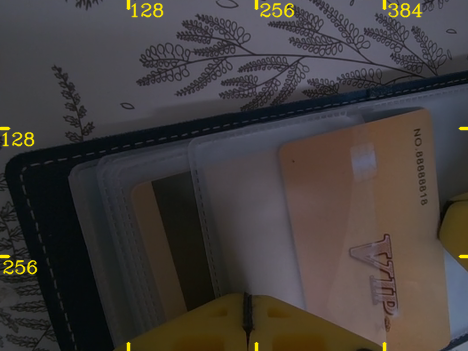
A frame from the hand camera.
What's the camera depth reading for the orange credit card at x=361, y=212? 103 millimetres
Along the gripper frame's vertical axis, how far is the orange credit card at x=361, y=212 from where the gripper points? up 20 millimetres
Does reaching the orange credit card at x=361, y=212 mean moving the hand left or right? right
